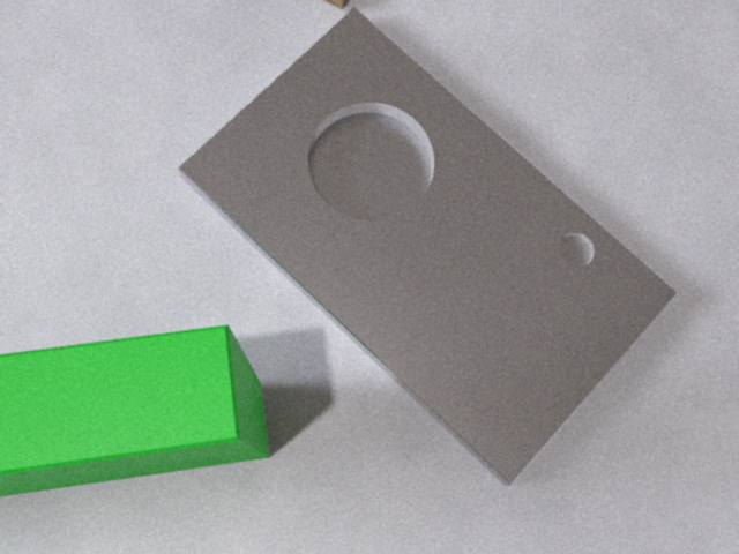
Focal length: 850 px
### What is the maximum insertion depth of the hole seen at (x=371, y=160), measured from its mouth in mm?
8

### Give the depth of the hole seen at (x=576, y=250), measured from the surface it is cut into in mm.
4

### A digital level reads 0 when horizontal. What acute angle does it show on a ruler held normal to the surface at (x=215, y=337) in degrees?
90

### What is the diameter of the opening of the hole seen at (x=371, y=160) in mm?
45

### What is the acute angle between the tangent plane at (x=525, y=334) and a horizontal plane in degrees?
0

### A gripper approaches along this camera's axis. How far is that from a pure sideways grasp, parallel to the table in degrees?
76

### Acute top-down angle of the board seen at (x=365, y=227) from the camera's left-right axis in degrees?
43

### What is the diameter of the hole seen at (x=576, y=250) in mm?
12

